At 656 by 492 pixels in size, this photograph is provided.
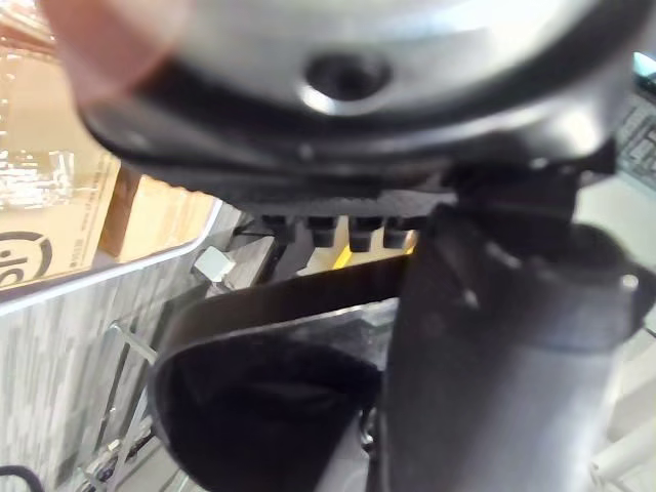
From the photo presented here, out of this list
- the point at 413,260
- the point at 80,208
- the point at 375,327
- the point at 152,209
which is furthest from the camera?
the point at 152,209

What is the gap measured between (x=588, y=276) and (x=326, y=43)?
0.045 meters

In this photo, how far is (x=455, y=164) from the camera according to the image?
4.8cm

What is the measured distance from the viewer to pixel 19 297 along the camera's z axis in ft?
1.171

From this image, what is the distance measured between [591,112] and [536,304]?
1.11 inches

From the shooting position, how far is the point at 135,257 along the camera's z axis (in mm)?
500

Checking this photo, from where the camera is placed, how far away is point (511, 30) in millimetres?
37

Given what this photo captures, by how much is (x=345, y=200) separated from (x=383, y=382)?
0.140 feet

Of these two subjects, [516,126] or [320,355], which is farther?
[320,355]

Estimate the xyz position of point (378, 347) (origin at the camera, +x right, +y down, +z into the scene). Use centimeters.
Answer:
(1.7, 4.0, 14.7)

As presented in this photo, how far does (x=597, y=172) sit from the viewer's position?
0.170 ft

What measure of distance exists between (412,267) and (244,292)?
0.078 metres

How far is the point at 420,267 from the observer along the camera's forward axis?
0.060 m

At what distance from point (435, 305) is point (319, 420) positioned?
11.8 cm

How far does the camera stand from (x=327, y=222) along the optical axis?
10.5cm

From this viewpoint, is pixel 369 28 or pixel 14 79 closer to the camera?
pixel 369 28

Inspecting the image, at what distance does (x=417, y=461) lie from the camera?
61mm

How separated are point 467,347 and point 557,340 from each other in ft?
0.042

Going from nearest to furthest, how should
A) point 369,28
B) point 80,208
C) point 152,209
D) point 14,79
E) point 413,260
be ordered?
point 369,28 → point 413,260 → point 14,79 → point 80,208 → point 152,209

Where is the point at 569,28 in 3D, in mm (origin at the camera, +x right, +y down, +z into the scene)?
(27, -28, 36)

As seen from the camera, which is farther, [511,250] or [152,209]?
[152,209]

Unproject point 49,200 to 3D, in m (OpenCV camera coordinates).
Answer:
(-0.328, -0.071, 0.343)

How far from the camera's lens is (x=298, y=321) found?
0.110m
